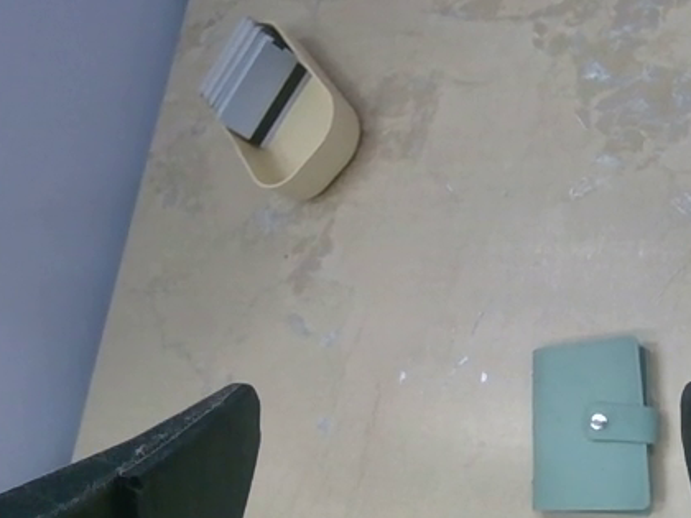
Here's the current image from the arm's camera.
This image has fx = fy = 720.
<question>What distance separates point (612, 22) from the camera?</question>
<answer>51.2 cm</answer>
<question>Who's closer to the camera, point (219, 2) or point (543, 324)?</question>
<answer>point (543, 324)</answer>
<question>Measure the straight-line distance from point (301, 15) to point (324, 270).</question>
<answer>28.4 cm</answer>
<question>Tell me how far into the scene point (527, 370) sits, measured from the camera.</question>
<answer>47.3 cm</answer>
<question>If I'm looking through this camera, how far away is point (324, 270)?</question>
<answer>62.8 cm</answer>
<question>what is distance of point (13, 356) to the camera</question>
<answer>80.0 cm</answer>
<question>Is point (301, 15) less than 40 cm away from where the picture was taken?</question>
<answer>nope</answer>
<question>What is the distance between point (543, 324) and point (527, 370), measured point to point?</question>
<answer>3.4 cm</answer>
